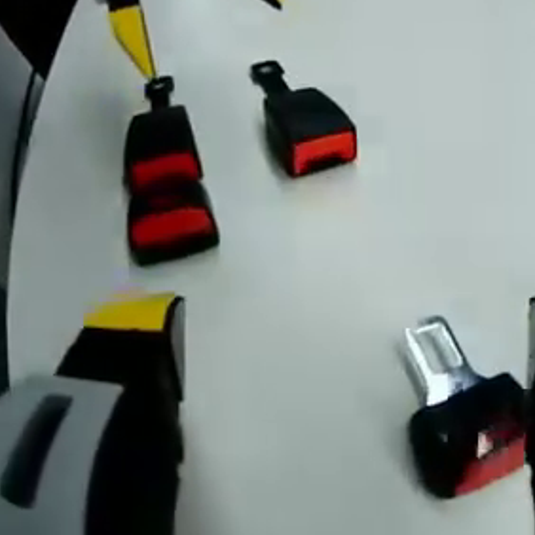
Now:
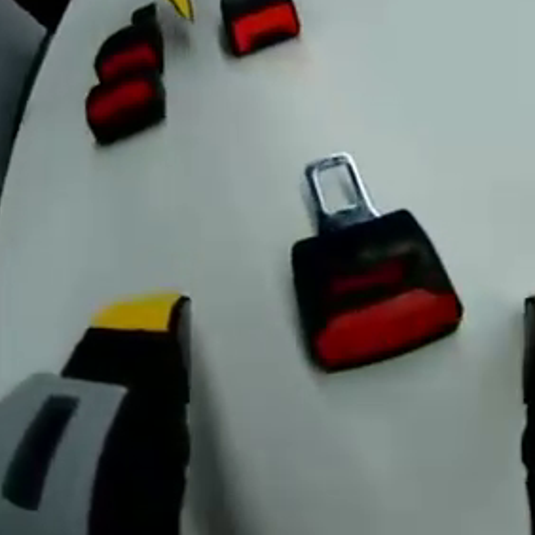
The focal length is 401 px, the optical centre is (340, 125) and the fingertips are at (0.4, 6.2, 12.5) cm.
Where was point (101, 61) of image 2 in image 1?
[131, 162]
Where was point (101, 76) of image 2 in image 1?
[134, 182]
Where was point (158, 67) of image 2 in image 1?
[199, 178]
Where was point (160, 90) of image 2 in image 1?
[210, 209]
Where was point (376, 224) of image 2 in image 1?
[483, 388]
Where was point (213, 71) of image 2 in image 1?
[261, 189]
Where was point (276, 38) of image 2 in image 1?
[329, 163]
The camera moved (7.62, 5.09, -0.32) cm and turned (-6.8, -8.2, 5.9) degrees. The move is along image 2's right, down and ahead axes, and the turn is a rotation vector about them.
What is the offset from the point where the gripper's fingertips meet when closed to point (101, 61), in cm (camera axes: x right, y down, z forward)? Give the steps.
In image 1: (131, 162)
Lens distortion: too large to triangulate
Estimated depth ~ 24.6 cm
Right of the camera ~ -17.0 cm
Down from the camera ~ -4.6 cm
From the fingertips = (right, down, depth) - fingertips = (-17.0, -4.6, 24.6) - (0.4, 6.2, 12.5) = (-17.4, -10.8, 12.1) cm
Between the fingers? no
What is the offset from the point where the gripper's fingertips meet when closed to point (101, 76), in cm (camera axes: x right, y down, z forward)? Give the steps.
In image 1: (134, 182)
Lens distortion: too large to triangulate
Estimated depth ~ 24.5 cm
Right of the camera ~ -16.8 cm
Down from the camera ~ -3.5 cm
From the fingertips = (right, down, depth) - fingertips = (-16.8, -3.5, 24.5) - (0.4, 6.2, 12.5) = (-17.2, -9.7, 12.0) cm
Between the fingers? no
